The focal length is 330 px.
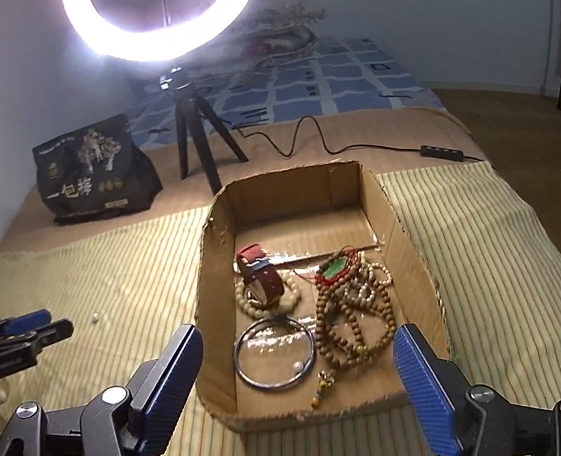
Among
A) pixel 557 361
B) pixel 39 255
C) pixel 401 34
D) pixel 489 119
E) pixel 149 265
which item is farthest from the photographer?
pixel 401 34

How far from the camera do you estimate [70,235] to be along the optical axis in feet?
1.60

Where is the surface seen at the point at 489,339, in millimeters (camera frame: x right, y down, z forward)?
(182, 96, 232)

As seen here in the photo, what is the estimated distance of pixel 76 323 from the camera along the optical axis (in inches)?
13.17

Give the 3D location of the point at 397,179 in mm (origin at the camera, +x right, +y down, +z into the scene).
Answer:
(157, -66, 419)

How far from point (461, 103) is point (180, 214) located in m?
1.52

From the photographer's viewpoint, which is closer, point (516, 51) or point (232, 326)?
point (232, 326)

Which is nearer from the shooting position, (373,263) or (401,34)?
(373,263)

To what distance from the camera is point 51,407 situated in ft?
0.82

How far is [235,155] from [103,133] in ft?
0.77

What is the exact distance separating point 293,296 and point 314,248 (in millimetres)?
65

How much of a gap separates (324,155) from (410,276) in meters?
0.30

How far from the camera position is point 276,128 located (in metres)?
0.62

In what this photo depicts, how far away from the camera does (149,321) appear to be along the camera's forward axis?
1.045 ft

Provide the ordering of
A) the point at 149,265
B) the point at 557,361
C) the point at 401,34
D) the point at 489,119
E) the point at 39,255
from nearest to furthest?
the point at 557,361 → the point at 149,265 → the point at 39,255 → the point at 489,119 → the point at 401,34

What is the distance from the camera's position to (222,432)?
0.22 meters

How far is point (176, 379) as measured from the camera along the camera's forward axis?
89mm

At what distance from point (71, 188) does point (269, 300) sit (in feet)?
1.44

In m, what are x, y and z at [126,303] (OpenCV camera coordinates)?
(-0.178, 0.085, 0.343)

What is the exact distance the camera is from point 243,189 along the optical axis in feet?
1.22

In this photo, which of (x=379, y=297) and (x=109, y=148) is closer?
(x=379, y=297)

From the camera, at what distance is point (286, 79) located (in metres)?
0.93

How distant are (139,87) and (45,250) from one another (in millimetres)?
900
